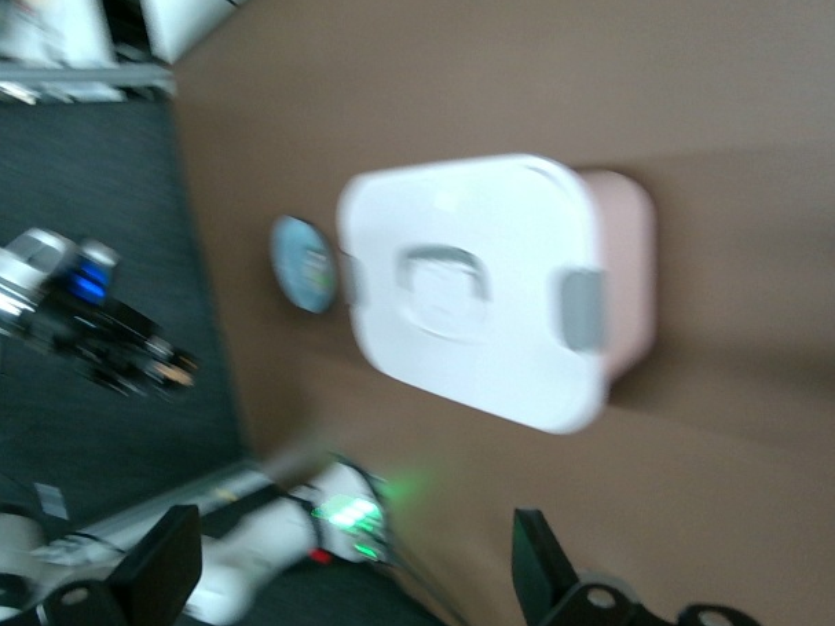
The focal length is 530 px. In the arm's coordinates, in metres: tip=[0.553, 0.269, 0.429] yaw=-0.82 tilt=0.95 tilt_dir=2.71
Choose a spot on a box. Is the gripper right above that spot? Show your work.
Box: at (484, 304)
Spot straight below the gripper: (821, 256)
Gap right in the picture: about -0.200 m
Gap up in the picture: about -0.061 m
Picture right, in the arm's axes = (cos(yaw), sin(yaw)) = (cos(-0.82), sin(-0.82)) = (0.682, -0.731)
Picture up, in the arm's axes = (-sin(yaw), cos(yaw)) = (0.731, 0.682)
Move = gap right * picture right + gap up * picture up = -0.200 * (0.682, -0.731) + (-0.061) * (0.731, 0.682) = (-0.181, 0.105) m
New position = tip + move = (0.553, 0.269) + (-0.181, 0.105) = (0.372, 0.374) m
Distance to move = sqrt((-0.181)^2 + 0.105^2) = 0.209 m
Lined up (within 0.02 m)? 0.209 >= 0.02, so no
